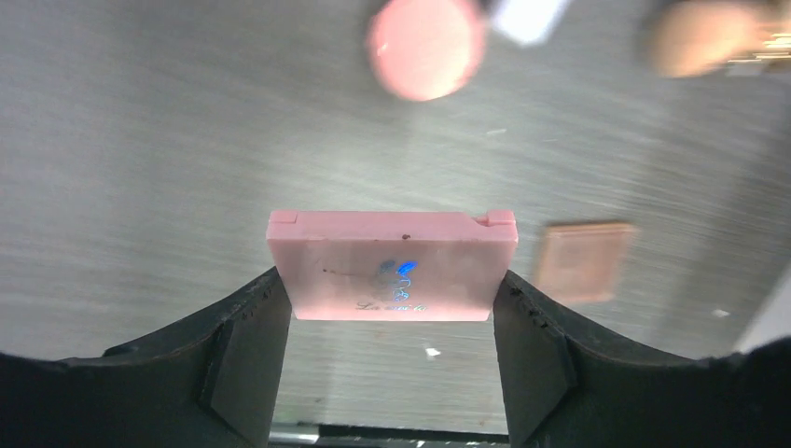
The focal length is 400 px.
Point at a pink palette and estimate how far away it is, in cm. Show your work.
Location: (371, 265)
Endpoints: (276, 265), (508, 265)
Size in the image = 508 - 276 = 232 px
Real size ≈ 7.2 cm
Depth = focal length * real size / size in the image = 400 * 7.2 / 232 = 12.4 cm
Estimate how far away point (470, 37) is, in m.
0.210
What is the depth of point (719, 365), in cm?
4.3
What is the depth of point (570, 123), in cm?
26.0
